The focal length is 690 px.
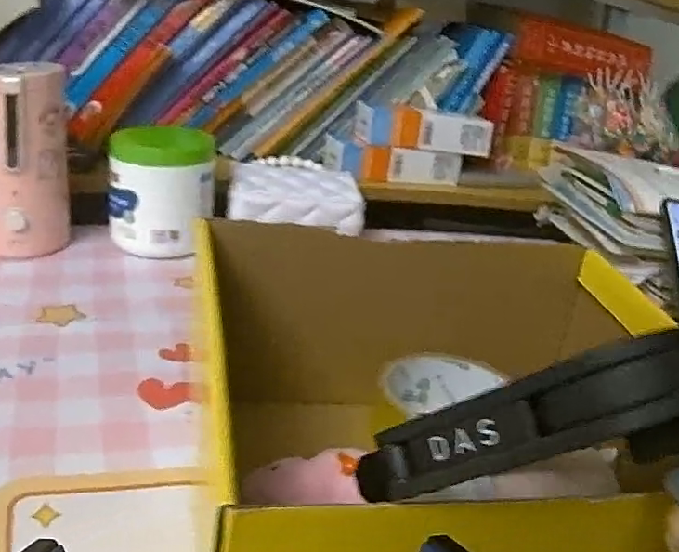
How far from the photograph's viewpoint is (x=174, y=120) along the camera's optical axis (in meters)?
0.710

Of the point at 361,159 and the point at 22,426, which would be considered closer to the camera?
the point at 22,426

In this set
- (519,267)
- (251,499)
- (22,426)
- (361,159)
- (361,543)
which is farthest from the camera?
(361,159)

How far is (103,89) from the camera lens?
0.674 meters

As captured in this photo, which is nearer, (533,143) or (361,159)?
(361,159)

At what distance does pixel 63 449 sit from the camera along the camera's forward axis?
347 millimetres

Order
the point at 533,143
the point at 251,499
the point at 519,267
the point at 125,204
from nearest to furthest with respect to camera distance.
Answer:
the point at 251,499 < the point at 519,267 < the point at 125,204 < the point at 533,143

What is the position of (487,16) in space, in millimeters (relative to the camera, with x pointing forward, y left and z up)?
(846, -196, 338)

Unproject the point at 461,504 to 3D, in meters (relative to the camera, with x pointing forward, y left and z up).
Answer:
(0.185, -0.035, -0.062)

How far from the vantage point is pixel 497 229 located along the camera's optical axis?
79.2cm

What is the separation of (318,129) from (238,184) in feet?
0.564

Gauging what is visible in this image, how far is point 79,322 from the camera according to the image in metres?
0.470

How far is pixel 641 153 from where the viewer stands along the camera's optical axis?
2.750 ft

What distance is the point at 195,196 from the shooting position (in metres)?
0.578

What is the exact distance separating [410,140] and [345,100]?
8.4 centimetres

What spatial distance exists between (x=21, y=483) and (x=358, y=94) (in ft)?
1.857

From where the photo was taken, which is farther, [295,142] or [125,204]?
[295,142]

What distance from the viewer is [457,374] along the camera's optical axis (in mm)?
412

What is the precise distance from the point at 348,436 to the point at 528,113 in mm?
612

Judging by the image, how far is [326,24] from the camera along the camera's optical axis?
722mm

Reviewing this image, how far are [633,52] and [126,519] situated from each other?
854 mm

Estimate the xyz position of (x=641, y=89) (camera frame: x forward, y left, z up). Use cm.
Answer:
(85.1, -40.6, 25.8)

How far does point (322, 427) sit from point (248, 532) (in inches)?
8.85
